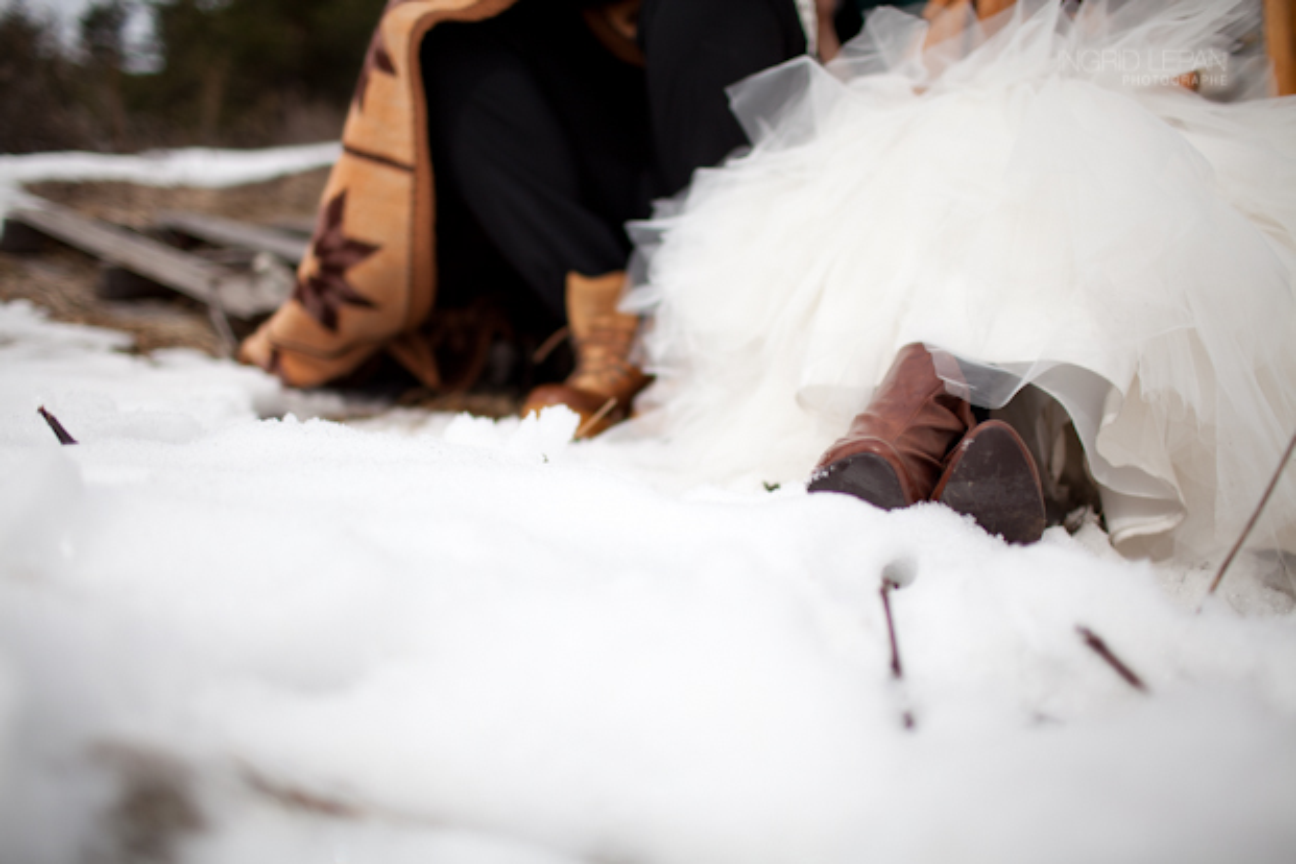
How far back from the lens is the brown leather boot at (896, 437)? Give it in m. 0.70
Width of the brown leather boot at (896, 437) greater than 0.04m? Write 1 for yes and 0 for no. 1
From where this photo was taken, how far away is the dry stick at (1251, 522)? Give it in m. 0.50
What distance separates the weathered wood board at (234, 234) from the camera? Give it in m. 1.98
